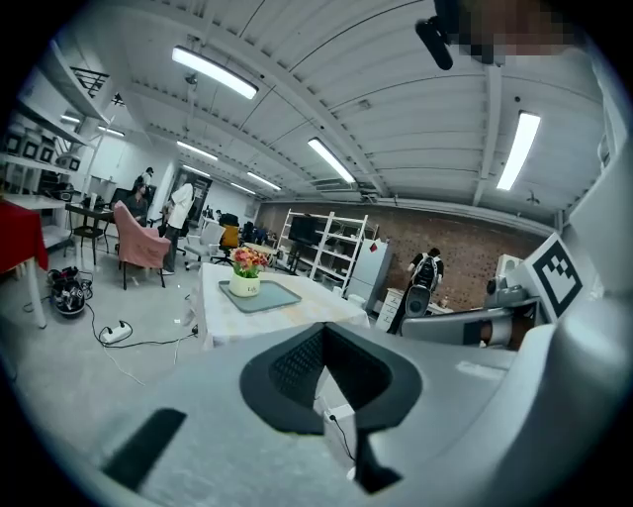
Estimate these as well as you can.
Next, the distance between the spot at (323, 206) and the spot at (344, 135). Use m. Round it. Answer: ~3.0 meters
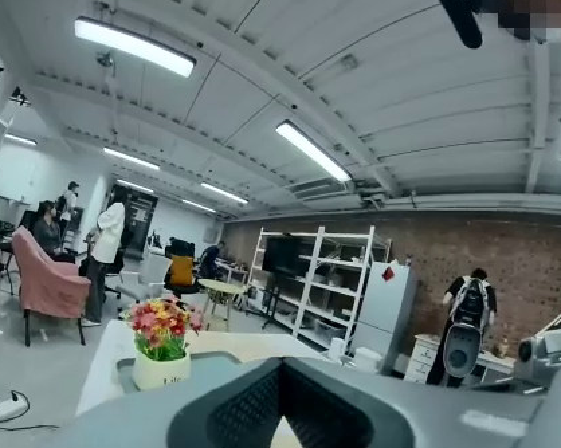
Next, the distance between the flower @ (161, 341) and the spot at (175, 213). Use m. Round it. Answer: ~5.9 meters
